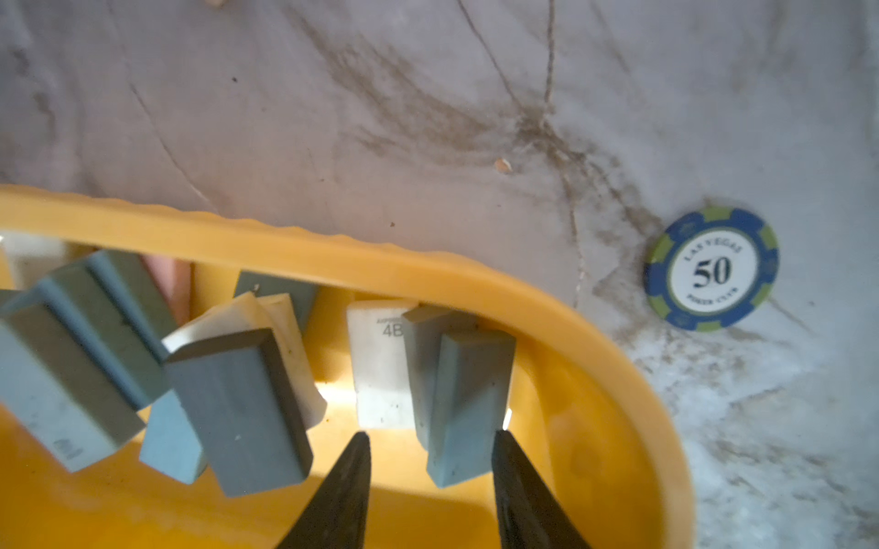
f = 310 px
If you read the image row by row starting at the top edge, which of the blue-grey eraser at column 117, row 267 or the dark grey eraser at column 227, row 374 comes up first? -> the blue-grey eraser
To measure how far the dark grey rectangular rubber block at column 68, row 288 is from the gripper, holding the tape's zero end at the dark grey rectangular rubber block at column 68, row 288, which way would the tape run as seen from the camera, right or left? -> right
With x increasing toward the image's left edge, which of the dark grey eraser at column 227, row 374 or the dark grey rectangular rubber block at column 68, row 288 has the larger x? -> the dark grey rectangular rubber block
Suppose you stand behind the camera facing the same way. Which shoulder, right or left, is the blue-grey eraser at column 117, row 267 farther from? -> right
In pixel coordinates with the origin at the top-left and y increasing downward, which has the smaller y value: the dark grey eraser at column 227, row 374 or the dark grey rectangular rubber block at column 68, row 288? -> the dark grey rectangular rubber block
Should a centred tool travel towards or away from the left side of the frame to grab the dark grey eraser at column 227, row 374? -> towards
